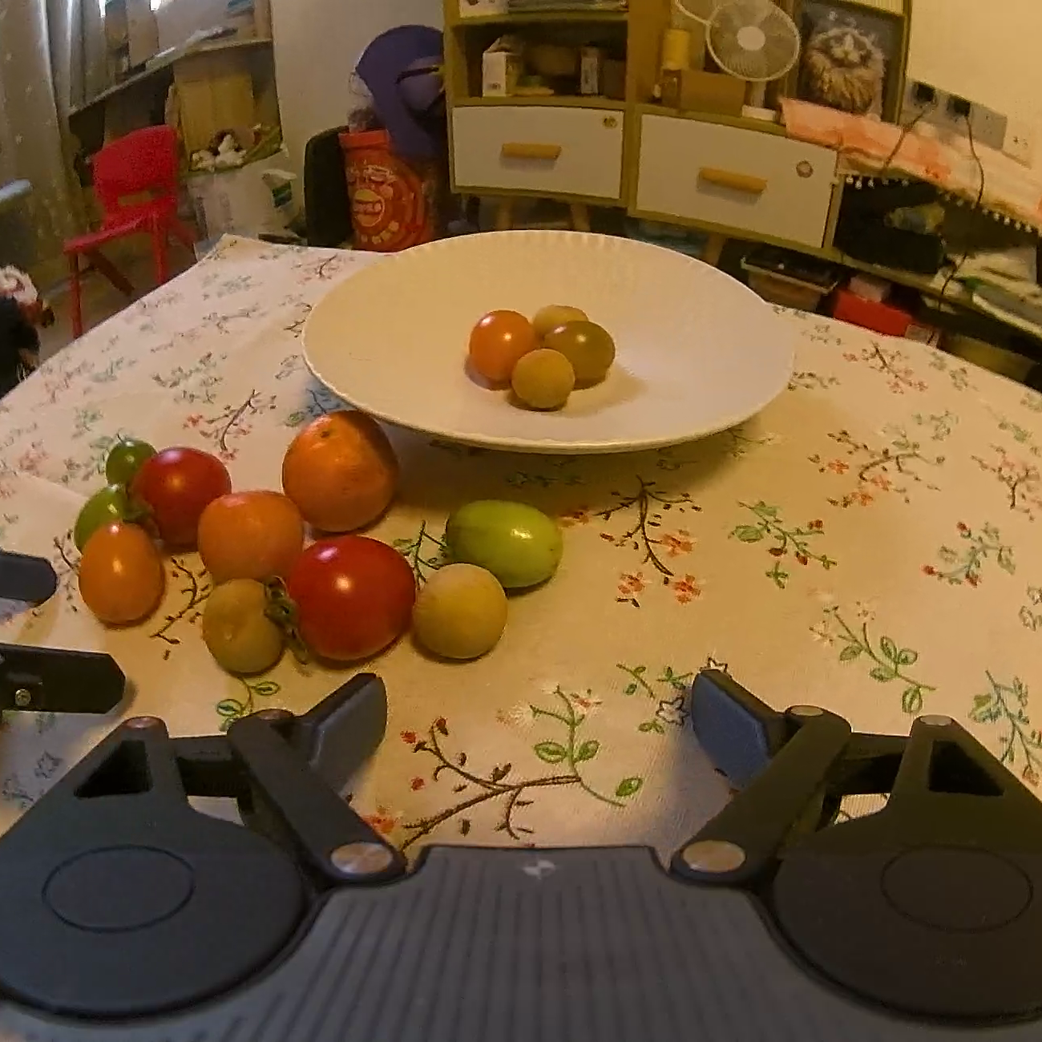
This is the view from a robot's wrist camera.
**Viewing this photo upside down, on which side of the tomato @ (351,587) does the green fruit @ (511,540) appear: left or right?**
left

**If the tomato @ (351,587) should be pushed away from the green fruit @ (511,540), do the fingers go on its right or left side in the camera image?**
right

**Once the photo is flipped top to bottom, which side of the frame holds the white ribbed plate @ (703,353), left or right?**
right

**Moving sideways at a steady speed, the white ribbed plate @ (703,353) would exit the picture slowest by heading which way, right or left?**
left

